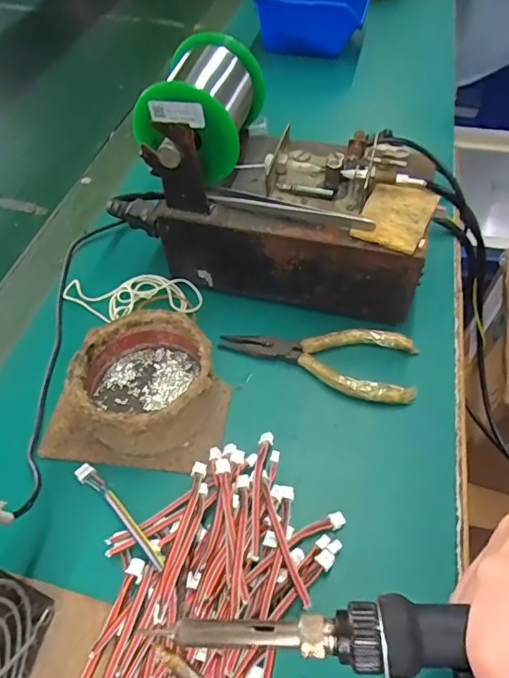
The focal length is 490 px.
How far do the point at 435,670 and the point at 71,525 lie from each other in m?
0.20

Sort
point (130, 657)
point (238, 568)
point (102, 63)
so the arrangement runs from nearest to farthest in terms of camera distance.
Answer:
point (130, 657) → point (238, 568) → point (102, 63)

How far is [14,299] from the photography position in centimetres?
38.2

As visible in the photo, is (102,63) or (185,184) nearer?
(185,184)

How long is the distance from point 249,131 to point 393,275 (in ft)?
0.55

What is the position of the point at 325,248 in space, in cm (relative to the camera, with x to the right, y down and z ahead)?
(4.5, -5.7, 31.4)

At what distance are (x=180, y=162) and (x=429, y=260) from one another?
0.781 feet

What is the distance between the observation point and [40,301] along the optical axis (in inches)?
14.86

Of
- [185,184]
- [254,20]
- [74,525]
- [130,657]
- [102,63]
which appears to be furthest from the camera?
[102,63]

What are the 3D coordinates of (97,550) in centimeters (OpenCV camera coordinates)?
(-8.5, 11.4, 26.6)

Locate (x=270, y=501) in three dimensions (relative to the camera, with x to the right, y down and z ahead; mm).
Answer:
(9, 89, 269)

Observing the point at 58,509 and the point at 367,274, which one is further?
the point at 367,274

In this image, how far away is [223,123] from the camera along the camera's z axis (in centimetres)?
30.0

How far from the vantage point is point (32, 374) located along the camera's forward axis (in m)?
0.34

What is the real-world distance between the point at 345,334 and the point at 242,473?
0.398 feet

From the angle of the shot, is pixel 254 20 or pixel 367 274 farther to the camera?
pixel 254 20

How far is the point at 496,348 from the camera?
0.73m

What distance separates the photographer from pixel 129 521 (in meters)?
0.27

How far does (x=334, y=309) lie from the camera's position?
1.175 ft

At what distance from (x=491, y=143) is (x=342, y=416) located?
3.685 ft

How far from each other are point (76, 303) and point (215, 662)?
0.26 m

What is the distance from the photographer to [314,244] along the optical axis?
31.4 cm

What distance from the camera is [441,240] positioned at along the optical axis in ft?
1.37
